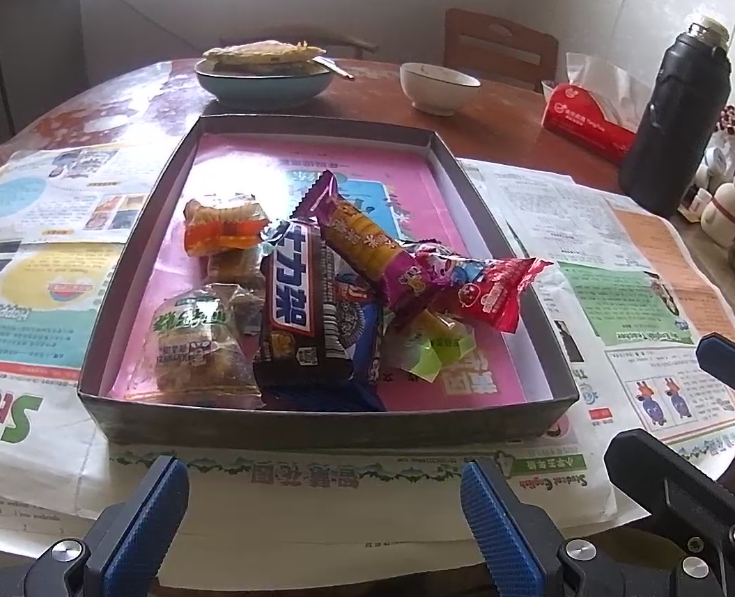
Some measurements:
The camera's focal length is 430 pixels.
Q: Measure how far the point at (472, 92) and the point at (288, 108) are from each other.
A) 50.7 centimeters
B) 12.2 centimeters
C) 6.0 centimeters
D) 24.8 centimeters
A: D)
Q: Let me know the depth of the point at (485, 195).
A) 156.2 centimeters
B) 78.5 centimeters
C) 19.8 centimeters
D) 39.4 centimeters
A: D)
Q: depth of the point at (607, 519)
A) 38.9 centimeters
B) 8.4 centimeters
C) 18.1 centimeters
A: C)
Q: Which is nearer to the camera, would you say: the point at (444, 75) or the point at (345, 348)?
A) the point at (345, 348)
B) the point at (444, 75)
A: A)
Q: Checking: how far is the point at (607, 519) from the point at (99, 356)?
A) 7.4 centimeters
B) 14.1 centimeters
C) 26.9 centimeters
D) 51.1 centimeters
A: C)
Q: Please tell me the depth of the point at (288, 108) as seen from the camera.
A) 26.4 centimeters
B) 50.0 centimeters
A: B)
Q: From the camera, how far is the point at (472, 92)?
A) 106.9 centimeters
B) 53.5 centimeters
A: B)
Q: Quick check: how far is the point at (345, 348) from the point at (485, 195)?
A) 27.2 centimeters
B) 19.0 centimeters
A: A)
